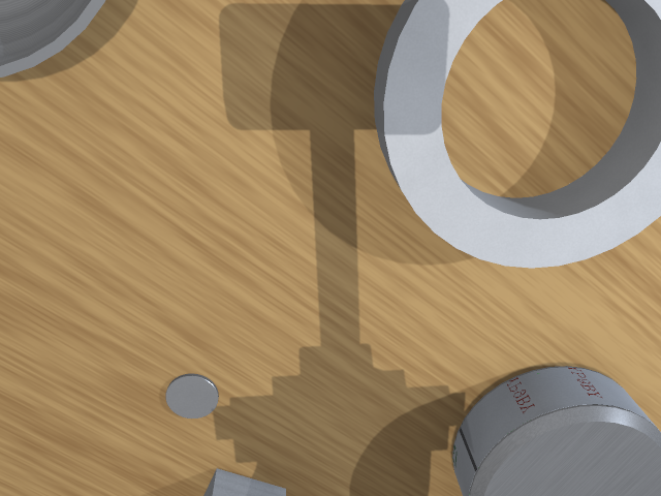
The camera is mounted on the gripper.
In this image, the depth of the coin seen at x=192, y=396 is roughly 9.7 in.
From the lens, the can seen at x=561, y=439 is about 8.9 in away.
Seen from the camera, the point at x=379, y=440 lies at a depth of 10.4 in.
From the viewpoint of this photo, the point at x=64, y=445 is 10.0 in away.
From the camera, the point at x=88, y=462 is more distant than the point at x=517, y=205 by 1.7 in.
